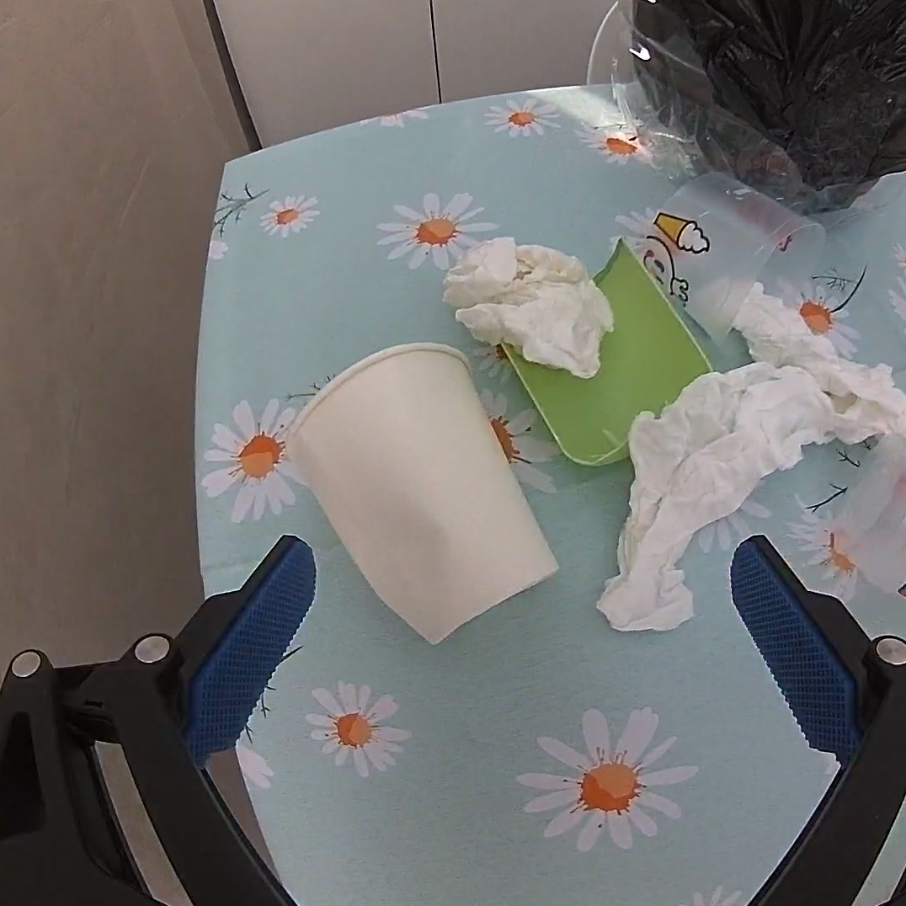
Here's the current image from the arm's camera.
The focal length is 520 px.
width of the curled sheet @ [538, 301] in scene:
7cm
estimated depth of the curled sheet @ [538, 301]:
20cm
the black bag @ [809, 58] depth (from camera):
17cm
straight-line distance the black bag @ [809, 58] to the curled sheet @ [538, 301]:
18cm
